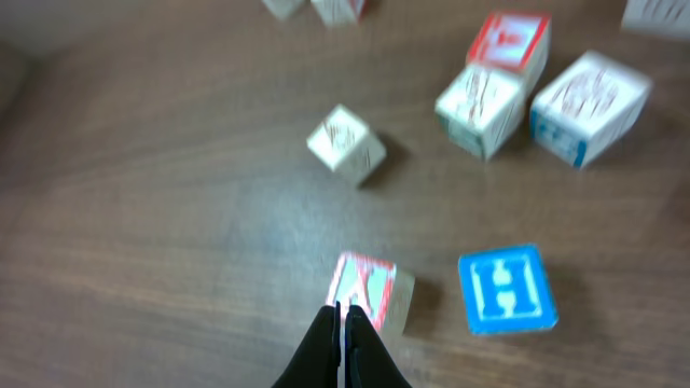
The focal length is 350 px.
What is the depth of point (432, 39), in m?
0.23
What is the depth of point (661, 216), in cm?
14.4
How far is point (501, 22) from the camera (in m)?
0.18
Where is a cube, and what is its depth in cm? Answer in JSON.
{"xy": [588, 107], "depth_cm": 14.5}
